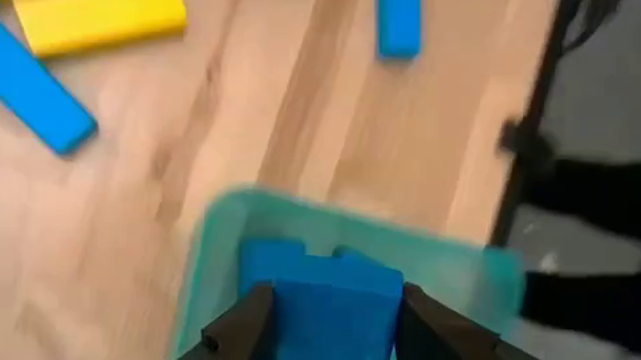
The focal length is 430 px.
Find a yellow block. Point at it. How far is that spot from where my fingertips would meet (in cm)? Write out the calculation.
Where the fingertips would meet: at (332, 308), depth ≈ 11.0 cm
Yellow block: at (74, 20), depth ≈ 20.3 cm
Ahead = object depth - fingertip depth = 20.3 - 11.0 = 9.3 cm
Right of the fingertips ≈ -11.4 cm
Down from the fingertips ≈ -12.0 cm
Total distance = √(ahead² + right² + down²) = √(9.3² + (-11.4)² + (-12.0)²) = 19.0 cm
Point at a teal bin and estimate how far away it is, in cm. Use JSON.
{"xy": [470, 275], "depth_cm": 32.4}
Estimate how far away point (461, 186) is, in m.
0.31
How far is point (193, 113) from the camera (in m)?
0.24
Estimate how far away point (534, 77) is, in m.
0.33
